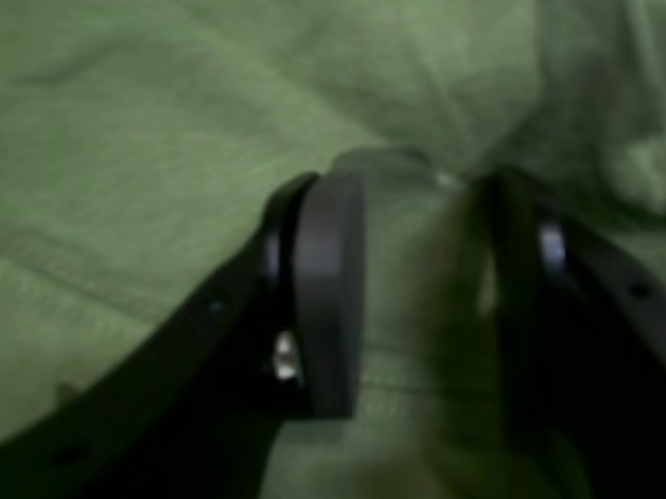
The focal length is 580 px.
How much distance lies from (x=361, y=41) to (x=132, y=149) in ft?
0.174

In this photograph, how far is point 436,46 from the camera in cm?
10.8

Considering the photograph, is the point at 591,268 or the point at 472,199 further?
the point at 472,199

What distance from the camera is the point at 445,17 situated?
0.108 metres

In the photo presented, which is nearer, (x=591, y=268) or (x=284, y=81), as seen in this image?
(x=591, y=268)

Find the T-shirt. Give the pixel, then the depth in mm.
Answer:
[165, 48], 126 mm

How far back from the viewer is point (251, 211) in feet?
0.403

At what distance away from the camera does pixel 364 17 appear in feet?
0.370

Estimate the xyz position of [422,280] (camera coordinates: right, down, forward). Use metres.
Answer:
(0.018, 0.006, 0.112)

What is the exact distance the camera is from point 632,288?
0.074m

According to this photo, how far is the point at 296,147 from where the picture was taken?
121 millimetres

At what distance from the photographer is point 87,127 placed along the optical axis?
13.1 centimetres

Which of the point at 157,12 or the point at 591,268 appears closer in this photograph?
the point at 591,268

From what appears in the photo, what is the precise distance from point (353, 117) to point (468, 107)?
0.076 feet

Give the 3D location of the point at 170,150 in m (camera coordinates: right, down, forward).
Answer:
(-0.033, -0.021, 0.127)

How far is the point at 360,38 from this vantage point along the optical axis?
4.48 inches

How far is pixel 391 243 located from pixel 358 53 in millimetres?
38

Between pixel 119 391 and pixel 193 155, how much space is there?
6.6 centimetres
